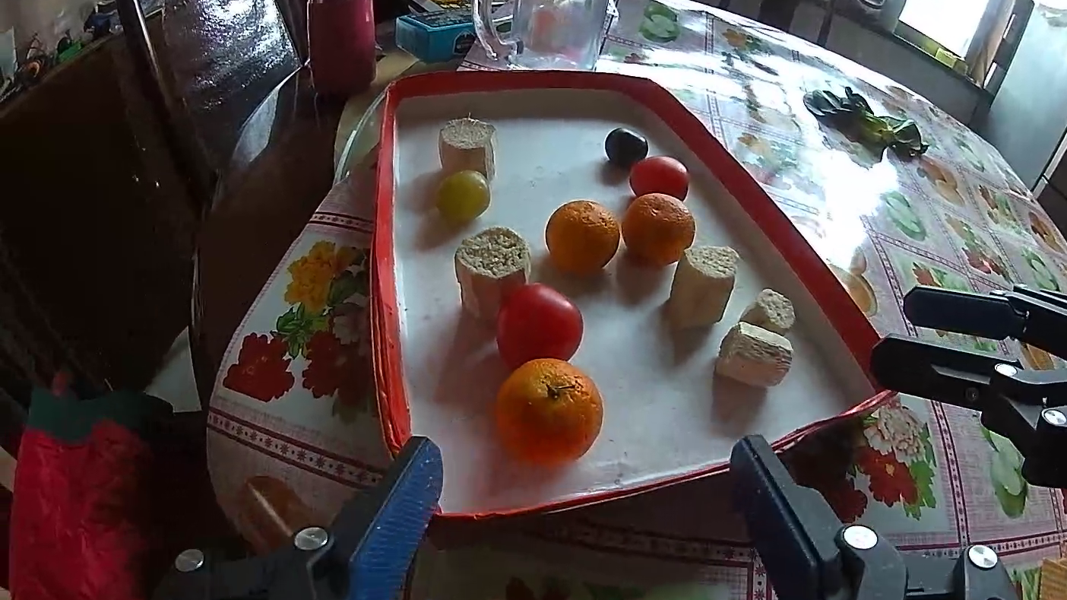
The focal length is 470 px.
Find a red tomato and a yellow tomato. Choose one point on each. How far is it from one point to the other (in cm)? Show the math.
Red tomato: pixel (539, 324), depth: about 16.6 cm
Yellow tomato: pixel (463, 195), depth: about 22.2 cm
Difference in the image plane: about 7.7 cm
Depth difference = 22.2 - 16.6 = 5.6 cm
Distance = sqrt(difference in the image plane^2 + depth difference^2) = sqrt(7.7^2 + 5.6^2) = 9.5 cm
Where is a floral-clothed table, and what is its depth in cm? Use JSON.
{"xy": [950, 183], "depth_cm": 43.5}
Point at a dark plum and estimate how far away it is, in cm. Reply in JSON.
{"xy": [627, 147], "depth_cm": 28.0}
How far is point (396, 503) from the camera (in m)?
0.083
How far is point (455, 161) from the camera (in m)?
0.240
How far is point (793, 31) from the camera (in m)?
1.291
